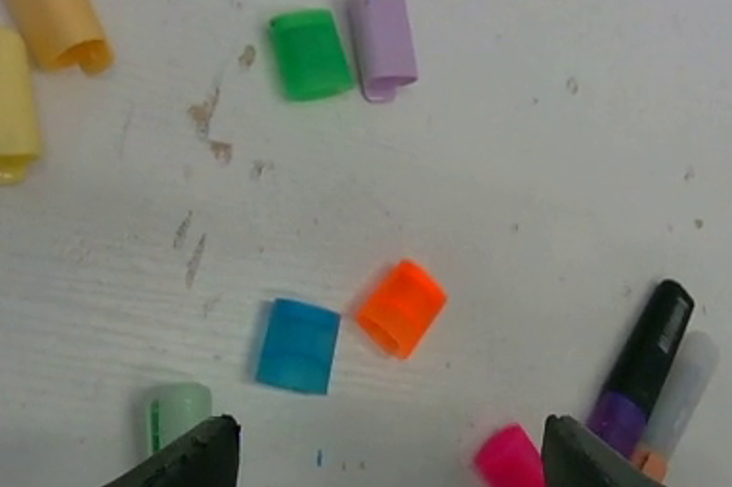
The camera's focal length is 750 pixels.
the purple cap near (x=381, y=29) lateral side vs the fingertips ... Left
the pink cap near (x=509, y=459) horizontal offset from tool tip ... Right 36 mm
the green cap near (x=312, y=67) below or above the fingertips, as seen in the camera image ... Above
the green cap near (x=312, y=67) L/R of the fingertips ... Left
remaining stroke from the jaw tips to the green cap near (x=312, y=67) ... 169 mm
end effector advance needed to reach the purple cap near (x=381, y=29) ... 191 mm
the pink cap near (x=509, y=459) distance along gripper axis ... 75 mm
